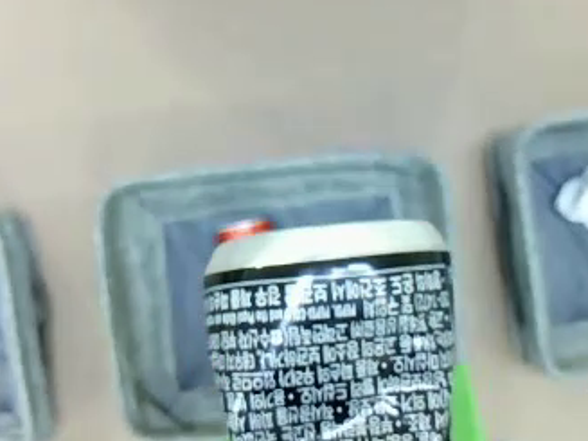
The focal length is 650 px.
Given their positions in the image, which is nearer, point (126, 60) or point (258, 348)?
point (258, 348)

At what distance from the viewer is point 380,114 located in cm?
59.8

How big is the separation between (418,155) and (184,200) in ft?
0.69

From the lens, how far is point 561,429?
591 millimetres

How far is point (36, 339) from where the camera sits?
0.56m

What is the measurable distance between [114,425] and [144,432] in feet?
0.27

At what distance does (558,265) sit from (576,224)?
4.3cm

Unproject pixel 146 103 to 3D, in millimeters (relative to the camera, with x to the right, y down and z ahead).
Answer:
(-137, -108, 597)

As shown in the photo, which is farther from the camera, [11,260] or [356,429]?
[11,260]

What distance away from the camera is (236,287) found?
0.357 feet

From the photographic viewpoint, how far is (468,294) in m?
0.59

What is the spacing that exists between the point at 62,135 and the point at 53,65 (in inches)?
2.77

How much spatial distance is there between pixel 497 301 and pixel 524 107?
0.19 m

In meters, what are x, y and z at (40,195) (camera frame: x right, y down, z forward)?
(-0.240, -0.024, 0.595)

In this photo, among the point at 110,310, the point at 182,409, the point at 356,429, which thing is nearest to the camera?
the point at 356,429

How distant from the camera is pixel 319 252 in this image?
10.9 cm

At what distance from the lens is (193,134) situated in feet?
1.96

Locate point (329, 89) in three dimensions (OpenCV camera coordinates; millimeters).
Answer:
(33, -120, 598)

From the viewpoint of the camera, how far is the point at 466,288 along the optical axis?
1.945ft

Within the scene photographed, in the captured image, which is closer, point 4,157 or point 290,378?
point 290,378

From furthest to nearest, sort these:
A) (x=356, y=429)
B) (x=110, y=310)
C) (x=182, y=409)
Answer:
1. (x=182, y=409)
2. (x=110, y=310)
3. (x=356, y=429)

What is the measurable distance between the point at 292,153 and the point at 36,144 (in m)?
0.24

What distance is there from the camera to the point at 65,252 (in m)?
0.59
